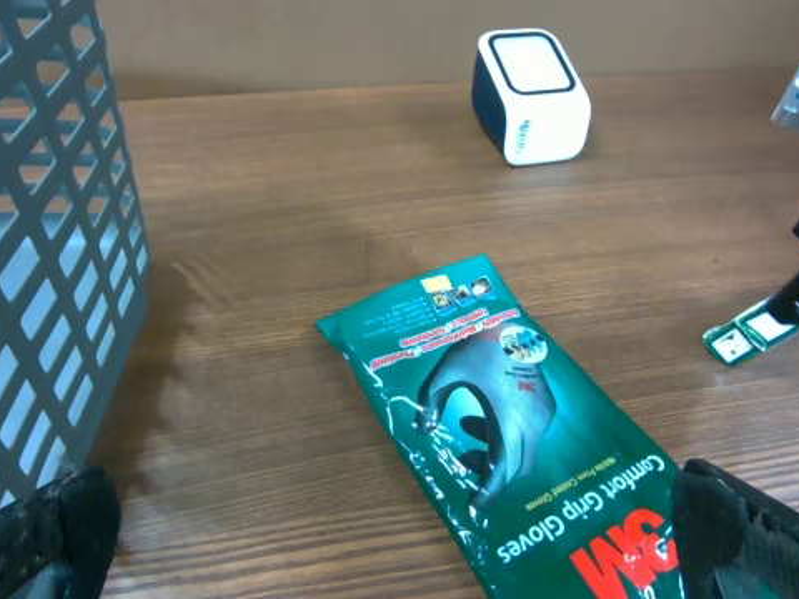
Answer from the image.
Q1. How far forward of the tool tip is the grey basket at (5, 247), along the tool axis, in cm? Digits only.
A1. 11.1

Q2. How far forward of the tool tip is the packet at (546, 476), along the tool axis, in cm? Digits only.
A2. 14.7

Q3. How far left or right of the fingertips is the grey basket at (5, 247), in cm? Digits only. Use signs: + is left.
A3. 14.1

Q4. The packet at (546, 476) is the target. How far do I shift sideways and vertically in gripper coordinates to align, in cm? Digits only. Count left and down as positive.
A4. [-8.0, 13.9]

